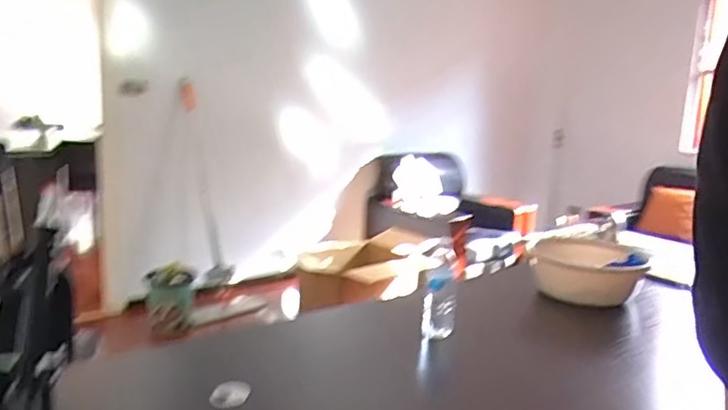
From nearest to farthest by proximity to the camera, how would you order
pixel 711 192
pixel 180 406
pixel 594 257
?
pixel 711 192, pixel 180 406, pixel 594 257

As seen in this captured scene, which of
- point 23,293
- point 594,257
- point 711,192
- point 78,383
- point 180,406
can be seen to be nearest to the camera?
point 711,192

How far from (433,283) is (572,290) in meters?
0.552

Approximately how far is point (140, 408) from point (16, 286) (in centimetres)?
70.5

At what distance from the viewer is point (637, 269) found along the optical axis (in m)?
1.598

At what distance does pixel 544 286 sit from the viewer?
168.6 centimetres

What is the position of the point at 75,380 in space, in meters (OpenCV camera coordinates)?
(-0.558, 0.340, 1.140)

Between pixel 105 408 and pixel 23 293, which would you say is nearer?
pixel 23 293

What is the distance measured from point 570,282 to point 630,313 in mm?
170

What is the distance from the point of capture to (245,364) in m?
1.365

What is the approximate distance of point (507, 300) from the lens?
6.297 feet

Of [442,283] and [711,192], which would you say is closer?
[711,192]

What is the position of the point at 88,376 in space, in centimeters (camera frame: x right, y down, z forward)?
(-54.0, 33.5, 115.3)

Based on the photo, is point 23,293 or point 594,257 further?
point 594,257

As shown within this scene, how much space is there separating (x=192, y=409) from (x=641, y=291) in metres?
1.189

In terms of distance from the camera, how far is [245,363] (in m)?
1.365

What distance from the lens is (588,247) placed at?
5.670ft

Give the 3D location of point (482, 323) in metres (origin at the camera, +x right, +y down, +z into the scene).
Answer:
(0.380, 0.377, 1.878)

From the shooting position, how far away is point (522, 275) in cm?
196.9

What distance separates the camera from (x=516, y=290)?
1949 mm

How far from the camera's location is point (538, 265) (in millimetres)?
1681

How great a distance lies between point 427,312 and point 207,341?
0.498 meters

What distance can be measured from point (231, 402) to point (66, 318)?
0.828 meters
